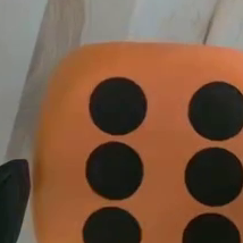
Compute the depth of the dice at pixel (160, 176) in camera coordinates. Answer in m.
0.108 metres
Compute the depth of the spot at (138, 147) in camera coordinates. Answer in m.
0.108 metres
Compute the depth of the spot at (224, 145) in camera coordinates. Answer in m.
0.106 metres
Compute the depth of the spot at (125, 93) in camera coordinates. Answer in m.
0.108 metres
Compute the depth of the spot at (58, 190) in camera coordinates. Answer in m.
0.110 metres
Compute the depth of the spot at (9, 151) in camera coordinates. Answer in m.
0.195 metres
